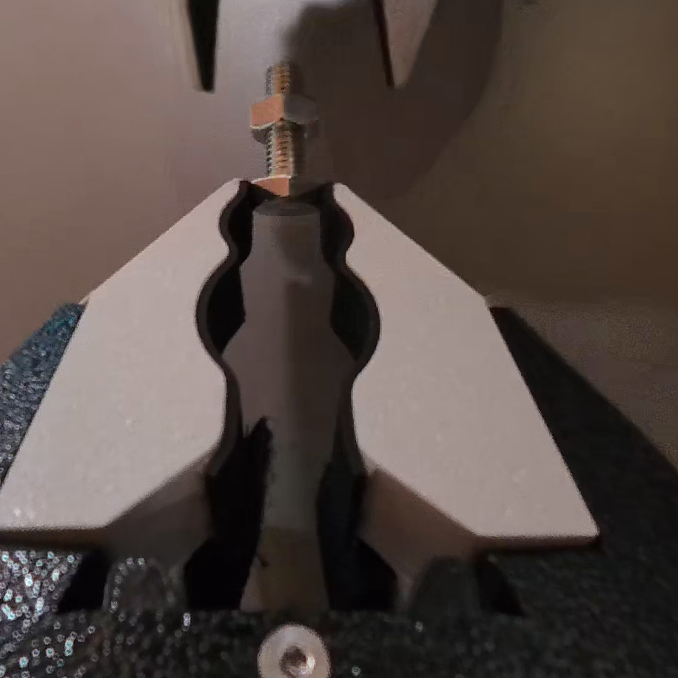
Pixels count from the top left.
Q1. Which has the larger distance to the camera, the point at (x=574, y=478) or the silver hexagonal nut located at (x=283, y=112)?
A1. the silver hexagonal nut located at (x=283, y=112)

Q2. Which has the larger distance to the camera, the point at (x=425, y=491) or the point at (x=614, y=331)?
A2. the point at (x=614, y=331)

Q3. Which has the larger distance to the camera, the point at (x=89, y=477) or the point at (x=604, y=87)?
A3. the point at (x=604, y=87)

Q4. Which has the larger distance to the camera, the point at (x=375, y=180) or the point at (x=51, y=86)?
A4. the point at (x=51, y=86)

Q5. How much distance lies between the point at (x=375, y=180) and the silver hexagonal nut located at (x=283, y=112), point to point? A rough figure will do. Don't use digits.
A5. four centimetres

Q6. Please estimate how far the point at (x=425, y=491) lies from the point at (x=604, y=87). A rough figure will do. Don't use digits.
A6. twelve centimetres

